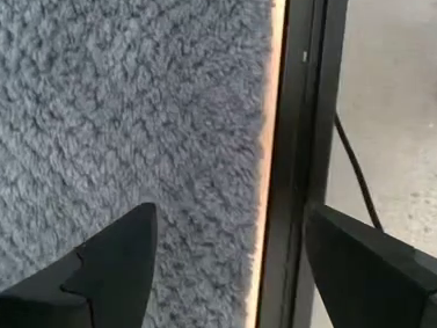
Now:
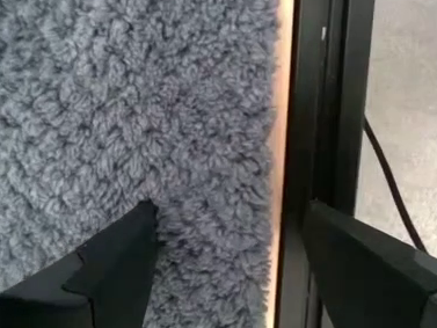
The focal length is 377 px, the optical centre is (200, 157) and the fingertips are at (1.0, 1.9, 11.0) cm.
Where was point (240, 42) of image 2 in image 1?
[243, 60]
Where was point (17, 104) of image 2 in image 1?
[63, 101]
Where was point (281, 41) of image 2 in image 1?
[272, 62]
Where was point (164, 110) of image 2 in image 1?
[179, 109]
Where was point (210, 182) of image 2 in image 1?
[216, 166]
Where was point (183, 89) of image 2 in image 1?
[196, 93]
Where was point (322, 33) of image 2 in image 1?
[304, 56]
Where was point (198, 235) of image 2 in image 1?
[205, 211]
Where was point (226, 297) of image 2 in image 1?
[225, 263]
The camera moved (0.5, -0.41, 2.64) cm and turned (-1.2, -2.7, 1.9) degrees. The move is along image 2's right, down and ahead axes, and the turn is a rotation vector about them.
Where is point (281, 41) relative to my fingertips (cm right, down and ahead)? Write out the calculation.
Same point in image 1: (272, 62)
Lens distortion: small
With the camera's turn undone = (272, 62) rotated by (1.2, 2.7, -1.9) degrees = (288, 50)
Shift in y = 50 - 41 = 9 px, too small to triangulate
Depth by eye: about 9.5 cm
Right of the camera = (x - centre x) * depth / focal length = (281 - 200) * 9.5 / 377 = 2.0 cm
Down from the camera = (y - centre y) * depth / focal length = (41 - 157) * 9.5 / 377 = -2.9 cm
Offset = (right, down, depth) - fingertips = (2.0, -2.9, 9.5) - (1.0, 1.9, 11.0) = (1.0, -4.8, -1.5) cm
If I closed now, would that point be between the fingertips? no
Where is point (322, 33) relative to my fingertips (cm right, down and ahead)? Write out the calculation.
Same point in image 1: (304, 56)
Lens distortion: small
With the camera's turn undone = (304, 56) rotated by (1.2, 2.7, -1.9) degrees = (320, 42)
Shift in y = 42 - 33 = 9 px, too small to triangulate
Depth by eye: about 9.9 cm
Right of the camera = (x - centre x) * depth / focal length = (322 - 200) * 9.9 / 377 = 3.2 cm
Down from the camera = (y - centre y) * depth / focal length = (33 - 157) * 9.9 / 377 = -3.3 cm
Offset = (right, down, depth) - fingertips = (3.2, -3.3, 9.9) - (1.0, 1.9, 11.0) = (2.2, -5.2, -1.1) cm
If I closed now, would that point be between the fingertips? no
